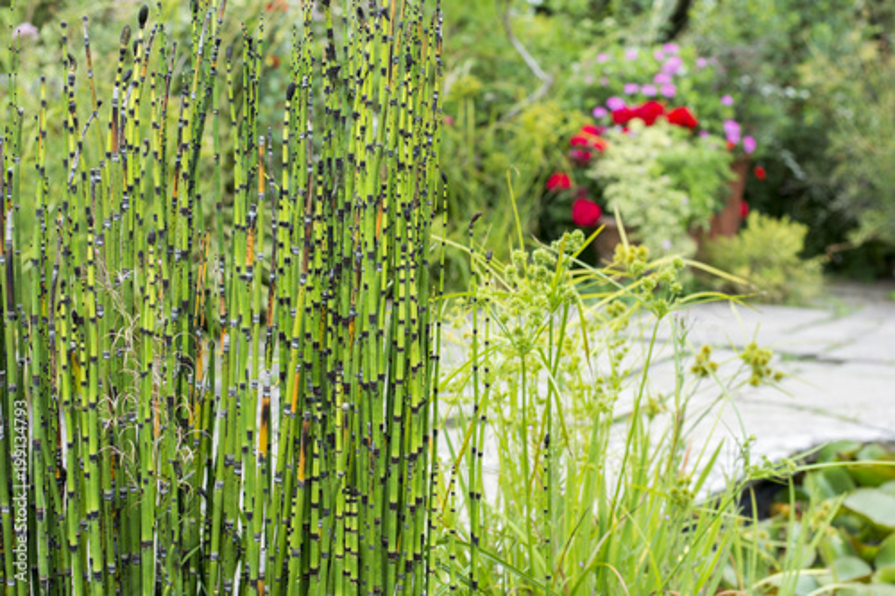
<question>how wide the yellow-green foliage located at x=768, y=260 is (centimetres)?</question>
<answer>43.4 cm</answer>
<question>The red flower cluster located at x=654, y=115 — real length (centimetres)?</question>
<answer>30.3 cm</answer>
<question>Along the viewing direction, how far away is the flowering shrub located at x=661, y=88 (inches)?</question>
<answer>183.6 in</answer>
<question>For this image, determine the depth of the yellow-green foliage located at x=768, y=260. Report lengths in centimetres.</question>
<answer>456.7 cm</answer>
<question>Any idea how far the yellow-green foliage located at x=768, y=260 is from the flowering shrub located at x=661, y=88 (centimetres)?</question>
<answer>77.0 cm</answer>
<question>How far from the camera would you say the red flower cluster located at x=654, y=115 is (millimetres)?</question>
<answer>4497 mm</answer>
